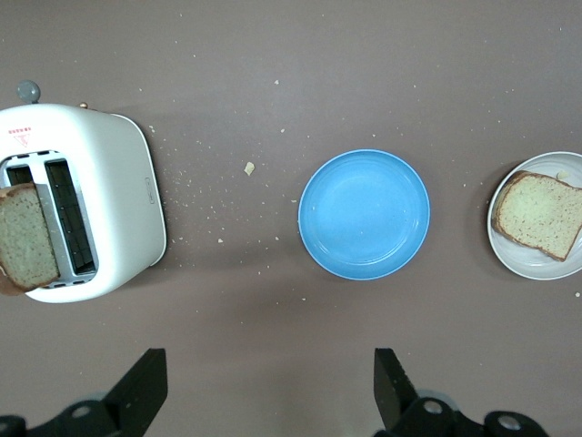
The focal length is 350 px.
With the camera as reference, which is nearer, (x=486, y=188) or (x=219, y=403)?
(x=486, y=188)

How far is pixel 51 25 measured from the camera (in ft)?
1.634

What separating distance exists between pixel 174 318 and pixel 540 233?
596mm

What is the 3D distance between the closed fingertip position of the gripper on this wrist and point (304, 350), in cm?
45.6

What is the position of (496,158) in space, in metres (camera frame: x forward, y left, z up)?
(0.542, -0.315, 0.098)

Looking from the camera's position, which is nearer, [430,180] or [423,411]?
[423,411]

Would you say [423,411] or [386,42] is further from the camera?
[386,42]

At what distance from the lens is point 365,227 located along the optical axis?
0.552 metres

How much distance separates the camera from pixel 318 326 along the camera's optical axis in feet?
1.920

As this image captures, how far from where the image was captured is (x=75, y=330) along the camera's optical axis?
0.579 metres

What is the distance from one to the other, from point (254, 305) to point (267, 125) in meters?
0.287

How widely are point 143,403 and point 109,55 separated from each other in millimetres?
532

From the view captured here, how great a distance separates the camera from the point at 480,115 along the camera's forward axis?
530mm

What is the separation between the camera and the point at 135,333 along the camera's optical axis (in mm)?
582

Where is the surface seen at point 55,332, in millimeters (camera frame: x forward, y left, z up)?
(579, 395, -183)

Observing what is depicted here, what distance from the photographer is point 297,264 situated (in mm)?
566

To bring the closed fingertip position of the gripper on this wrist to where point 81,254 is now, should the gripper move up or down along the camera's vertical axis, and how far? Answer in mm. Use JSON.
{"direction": "up", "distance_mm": 25}

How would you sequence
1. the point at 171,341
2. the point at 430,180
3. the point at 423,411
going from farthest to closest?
the point at 171,341, the point at 430,180, the point at 423,411

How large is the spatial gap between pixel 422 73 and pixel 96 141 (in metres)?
0.448

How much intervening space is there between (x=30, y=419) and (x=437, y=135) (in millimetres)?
827

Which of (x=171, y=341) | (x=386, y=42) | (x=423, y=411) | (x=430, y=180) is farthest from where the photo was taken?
(x=171, y=341)

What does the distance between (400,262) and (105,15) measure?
565mm

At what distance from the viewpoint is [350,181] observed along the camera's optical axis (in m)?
0.537

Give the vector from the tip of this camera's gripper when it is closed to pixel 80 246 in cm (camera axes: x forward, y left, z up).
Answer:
(24.8, 24.1, 3.4)

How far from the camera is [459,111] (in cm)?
52.8

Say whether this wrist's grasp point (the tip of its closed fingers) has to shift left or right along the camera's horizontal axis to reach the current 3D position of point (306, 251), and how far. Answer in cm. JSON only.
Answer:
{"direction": "right", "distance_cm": 3.1}

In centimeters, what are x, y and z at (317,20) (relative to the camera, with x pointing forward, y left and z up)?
(50.2, -3.4, 29.0)
